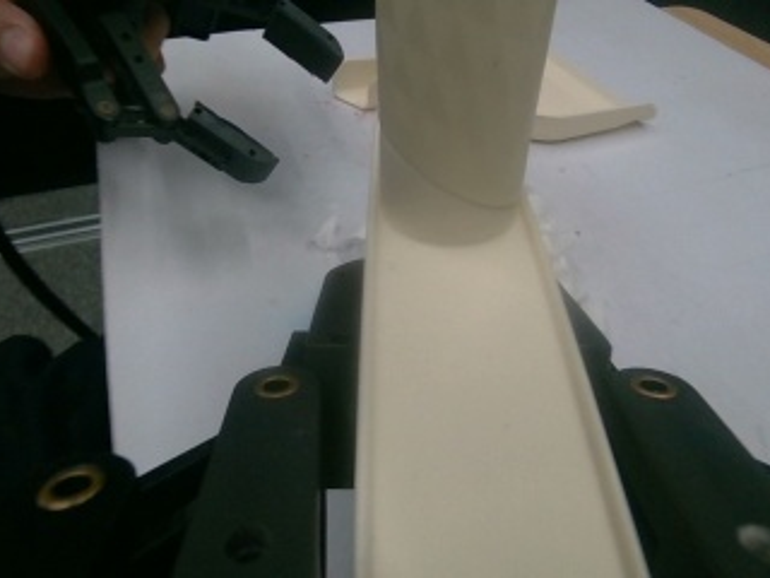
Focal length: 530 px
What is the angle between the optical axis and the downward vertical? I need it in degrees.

42

